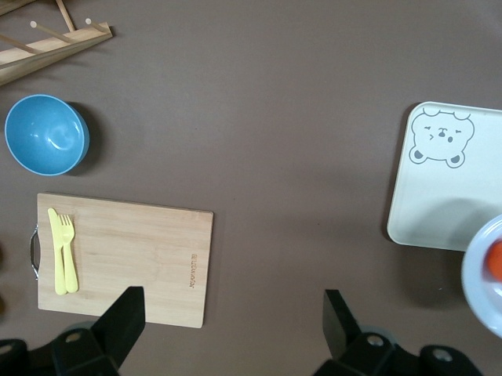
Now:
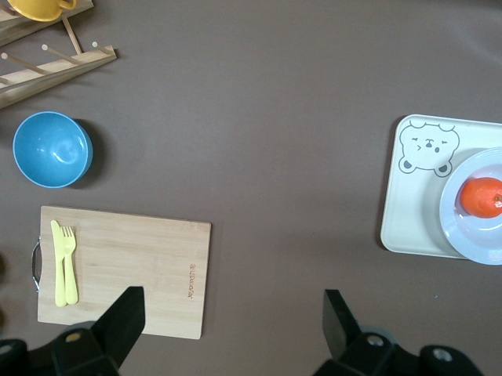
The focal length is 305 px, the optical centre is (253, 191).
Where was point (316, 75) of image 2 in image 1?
[326, 58]
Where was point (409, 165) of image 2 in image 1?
[420, 155]
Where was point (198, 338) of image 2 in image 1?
[199, 326]
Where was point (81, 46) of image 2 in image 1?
[73, 23]
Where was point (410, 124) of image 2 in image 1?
[423, 112]
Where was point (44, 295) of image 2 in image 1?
[43, 283]
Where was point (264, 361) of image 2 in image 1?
[266, 349]
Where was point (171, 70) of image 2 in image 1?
[171, 50]
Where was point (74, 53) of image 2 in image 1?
[67, 31]
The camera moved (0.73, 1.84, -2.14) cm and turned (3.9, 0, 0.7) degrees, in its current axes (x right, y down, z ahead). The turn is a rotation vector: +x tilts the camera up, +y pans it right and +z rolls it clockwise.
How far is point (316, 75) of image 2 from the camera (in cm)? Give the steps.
Same point in image 1: (326, 58)
Lens distortion: small
Without the rotation = (326, 58) rotated by (-3.9, 0, -0.7) degrees = (323, 81)
Disparity in x = 323 - 316 = 7 px, too small to triangulate
Depth by eye ~ 56.9 cm
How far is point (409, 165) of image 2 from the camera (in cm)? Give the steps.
Same point in image 1: (420, 155)
Lens distortion: small
Without the rotation = (420, 155) rotated by (-3.9, 0, -0.7) degrees = (419, 174)
Disparity in x = 419 - 409 = 10 px
Pixels from centre = 419 - 253 = 166 px
Depth = (focal length * move right - pixels from centre * move ahead) / disparity = (305 * 0.73 - 166 * (-2.14)) / 10 = (222.65 - (-355.24)) / 10 = 577.89 / 10 = 57.8 cm
